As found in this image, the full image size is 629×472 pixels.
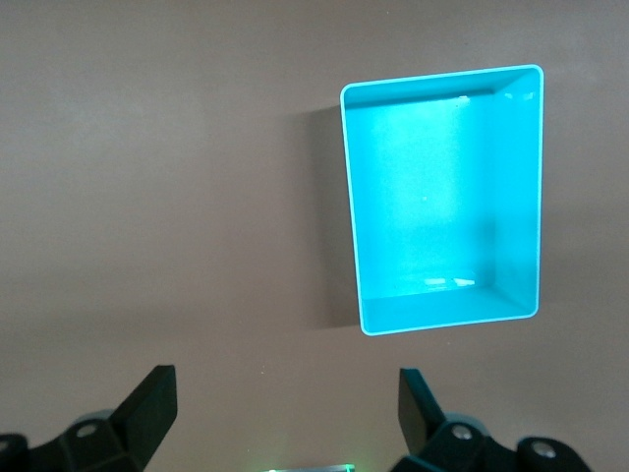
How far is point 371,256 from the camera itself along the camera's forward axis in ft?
1.944

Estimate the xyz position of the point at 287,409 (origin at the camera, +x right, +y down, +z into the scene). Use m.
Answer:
(-0.050, 0.293, 0.646)

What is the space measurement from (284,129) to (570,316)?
0.551 meters

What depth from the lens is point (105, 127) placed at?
54.4 centimetres

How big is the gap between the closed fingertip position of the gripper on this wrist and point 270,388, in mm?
516

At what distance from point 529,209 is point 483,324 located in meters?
0.222

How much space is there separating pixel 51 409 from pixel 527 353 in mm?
808

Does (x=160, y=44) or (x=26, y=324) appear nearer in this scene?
(x=160, y=44)

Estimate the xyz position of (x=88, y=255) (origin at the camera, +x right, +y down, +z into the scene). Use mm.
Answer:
(-352, 27, 583)

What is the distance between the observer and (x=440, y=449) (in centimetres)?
9.8

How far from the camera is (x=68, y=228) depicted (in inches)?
22.58

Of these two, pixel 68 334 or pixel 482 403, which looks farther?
pixel 482 403

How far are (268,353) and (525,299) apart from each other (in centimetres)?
39.5

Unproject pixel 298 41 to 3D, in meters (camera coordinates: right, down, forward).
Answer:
(-0.026, -0.272, 0.526)

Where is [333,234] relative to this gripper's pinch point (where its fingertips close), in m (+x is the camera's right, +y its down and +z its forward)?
(0.036, -0.064, 0.421)

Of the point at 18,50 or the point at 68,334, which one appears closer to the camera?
the point at 18,50

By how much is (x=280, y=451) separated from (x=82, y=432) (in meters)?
0.646

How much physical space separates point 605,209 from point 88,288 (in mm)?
817

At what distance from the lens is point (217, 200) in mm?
570

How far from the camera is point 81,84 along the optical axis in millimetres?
531

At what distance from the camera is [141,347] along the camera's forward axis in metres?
0.617

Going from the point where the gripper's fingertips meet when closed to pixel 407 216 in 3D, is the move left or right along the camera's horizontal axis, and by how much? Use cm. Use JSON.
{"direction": "right", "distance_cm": 14.9}

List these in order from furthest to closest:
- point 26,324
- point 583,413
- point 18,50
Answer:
point 583,413
point 26,324
point 18,50

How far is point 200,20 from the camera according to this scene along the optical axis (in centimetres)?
51.8

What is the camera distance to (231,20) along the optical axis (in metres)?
0.519

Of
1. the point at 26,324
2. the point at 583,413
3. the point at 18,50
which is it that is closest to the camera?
the point at 18,50

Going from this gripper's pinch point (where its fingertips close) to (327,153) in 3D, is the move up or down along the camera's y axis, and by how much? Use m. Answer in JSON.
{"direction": "up", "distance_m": 0.183}
